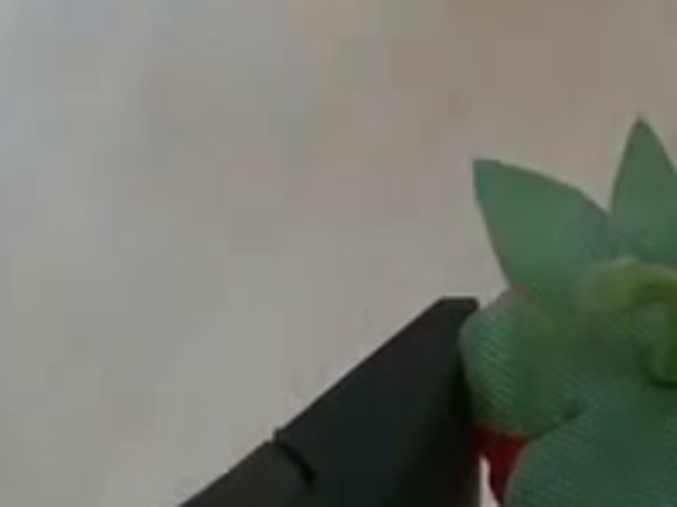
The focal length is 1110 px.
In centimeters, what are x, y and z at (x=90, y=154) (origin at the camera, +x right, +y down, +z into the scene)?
(-3.7, -1.5, 17.9)

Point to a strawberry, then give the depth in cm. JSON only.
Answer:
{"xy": [661, 386], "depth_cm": 8.4}

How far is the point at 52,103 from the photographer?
0.581ft

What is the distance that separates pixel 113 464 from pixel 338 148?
0.065 m

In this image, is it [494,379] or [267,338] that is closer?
[494,379]

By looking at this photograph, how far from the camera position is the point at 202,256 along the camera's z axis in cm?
18.3

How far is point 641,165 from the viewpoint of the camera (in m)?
0.103

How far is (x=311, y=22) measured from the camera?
0.562ft

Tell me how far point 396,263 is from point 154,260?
0.124ft

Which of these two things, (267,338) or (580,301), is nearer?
(580,301)

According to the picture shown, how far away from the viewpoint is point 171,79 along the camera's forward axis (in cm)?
17.5

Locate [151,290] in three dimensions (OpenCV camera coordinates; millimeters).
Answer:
(-29, 6, 185)

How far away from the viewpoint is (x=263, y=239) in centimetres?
18.2

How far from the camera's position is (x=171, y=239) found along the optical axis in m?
0.183

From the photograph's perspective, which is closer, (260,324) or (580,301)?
(580,301)

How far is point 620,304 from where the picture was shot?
8.6 cm

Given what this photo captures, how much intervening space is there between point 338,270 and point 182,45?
43 millimetres
